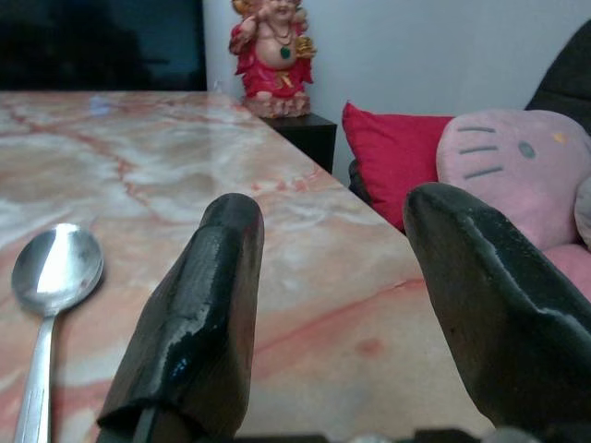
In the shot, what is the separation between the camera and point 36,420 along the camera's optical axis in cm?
12.8

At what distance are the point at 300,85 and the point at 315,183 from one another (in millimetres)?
1237

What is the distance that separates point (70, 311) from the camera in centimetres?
18.0

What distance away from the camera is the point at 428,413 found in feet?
0.462

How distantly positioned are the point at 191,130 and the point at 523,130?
0.703 metres

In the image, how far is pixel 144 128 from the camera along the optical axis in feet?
1.675

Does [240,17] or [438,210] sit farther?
[240,17]

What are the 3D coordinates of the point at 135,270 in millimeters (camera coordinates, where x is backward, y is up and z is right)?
(-213, -31, -90)

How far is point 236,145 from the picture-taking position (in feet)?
1.496

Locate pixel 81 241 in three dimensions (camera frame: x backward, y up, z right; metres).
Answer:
(-0.201, -0.013, -0.114)

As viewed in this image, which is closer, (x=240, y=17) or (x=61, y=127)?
(x=61, y=127)

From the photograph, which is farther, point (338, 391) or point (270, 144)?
point (270, 144)

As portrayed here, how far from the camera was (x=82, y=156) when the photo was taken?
392 millimetres

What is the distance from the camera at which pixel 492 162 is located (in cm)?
75.0

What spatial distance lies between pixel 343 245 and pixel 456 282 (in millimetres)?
178

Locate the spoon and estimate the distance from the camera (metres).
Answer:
(51, 277), 0.180 metres

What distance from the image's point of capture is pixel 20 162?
36.9 cm
